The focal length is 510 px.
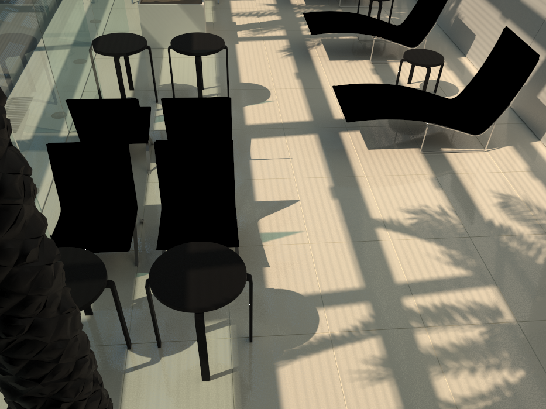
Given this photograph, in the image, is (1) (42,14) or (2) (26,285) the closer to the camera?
(2) (26,285)

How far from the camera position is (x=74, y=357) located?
127 cm

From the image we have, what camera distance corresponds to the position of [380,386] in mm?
3705

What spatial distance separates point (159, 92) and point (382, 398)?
5470 millimetres

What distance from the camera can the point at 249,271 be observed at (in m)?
4.69

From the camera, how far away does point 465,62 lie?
8746 millimetres

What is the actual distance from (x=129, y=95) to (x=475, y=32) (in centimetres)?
554

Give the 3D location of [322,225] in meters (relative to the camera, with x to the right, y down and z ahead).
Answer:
(0.51, 0.22, 5.26)

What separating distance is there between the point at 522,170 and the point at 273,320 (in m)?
3.83

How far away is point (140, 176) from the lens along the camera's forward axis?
19.3 ft

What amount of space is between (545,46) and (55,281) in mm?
7516

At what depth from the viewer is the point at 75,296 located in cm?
333

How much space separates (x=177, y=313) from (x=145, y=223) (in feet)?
4.24

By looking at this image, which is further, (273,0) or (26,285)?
(273,0)

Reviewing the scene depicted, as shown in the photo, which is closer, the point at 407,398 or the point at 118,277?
the point at 407,398

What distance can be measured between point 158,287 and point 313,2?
8803 mm

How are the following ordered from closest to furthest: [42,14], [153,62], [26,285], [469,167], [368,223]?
[26,285] < [368,223] < [42,14] < [469,167] < [153,62]

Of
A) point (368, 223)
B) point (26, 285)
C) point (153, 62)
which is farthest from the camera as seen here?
point (153, 62)

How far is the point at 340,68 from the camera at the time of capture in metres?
8.39

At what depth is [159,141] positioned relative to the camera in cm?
475

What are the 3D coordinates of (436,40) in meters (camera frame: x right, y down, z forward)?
(2.83, -2.79, 9.50)

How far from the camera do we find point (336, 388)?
368 cm

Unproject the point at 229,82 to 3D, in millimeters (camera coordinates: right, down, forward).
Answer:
(-638, -1729, 7865)
